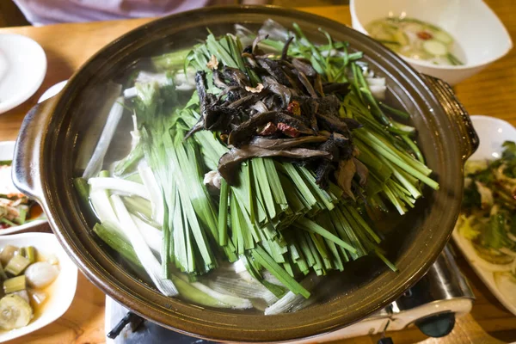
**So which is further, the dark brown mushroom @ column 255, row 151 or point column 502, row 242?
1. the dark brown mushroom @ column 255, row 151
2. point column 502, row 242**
2.

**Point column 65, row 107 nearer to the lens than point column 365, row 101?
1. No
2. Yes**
2.

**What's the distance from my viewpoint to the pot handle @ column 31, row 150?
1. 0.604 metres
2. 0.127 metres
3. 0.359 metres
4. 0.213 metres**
3.

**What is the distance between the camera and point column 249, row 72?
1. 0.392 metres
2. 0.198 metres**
1.

